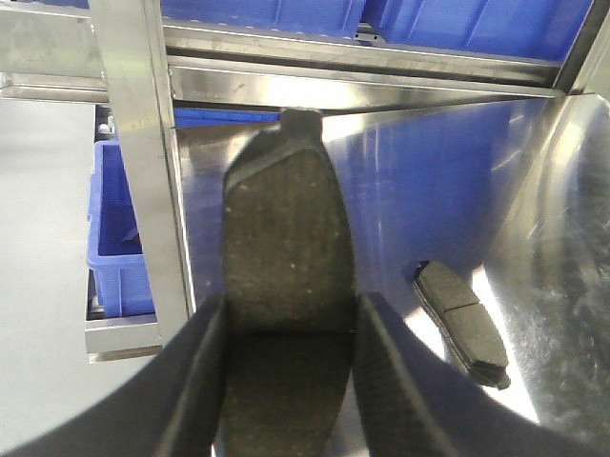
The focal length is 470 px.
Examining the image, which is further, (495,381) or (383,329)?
(495,381)

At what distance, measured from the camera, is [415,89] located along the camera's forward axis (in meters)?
0.61

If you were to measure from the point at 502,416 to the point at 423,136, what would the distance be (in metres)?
0.53

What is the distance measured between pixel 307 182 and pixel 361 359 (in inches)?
1.67

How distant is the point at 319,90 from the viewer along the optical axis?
57.7 cm

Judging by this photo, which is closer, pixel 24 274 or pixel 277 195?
pixel 277 195

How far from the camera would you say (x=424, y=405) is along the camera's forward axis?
0.07m

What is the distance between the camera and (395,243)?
0.42 meters

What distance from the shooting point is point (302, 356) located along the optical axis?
0.375 feet

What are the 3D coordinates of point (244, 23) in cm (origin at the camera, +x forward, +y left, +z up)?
(63.3, 6.6, 24.8)

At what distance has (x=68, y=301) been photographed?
130.5cm

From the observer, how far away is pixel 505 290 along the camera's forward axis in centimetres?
39.2

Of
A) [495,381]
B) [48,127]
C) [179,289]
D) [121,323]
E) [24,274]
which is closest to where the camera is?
[495,381]

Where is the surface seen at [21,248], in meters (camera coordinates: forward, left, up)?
(1.445, 0.829, -0.125)

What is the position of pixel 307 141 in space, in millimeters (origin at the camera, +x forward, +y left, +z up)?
(104, -3, 15)

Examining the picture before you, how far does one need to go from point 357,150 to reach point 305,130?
43.5 cm

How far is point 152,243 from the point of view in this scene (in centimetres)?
62.8

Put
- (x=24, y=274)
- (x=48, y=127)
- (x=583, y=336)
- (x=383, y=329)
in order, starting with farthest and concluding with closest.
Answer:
(x=48, y=127) > (x=24, y=274) > (x=583, y=336) > (x=383, y=329)

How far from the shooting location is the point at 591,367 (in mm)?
343

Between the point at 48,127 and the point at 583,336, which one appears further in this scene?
the point at 48,127

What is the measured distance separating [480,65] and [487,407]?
688 millimetres

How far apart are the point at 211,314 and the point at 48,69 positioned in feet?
1.63

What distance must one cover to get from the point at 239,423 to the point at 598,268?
416mm
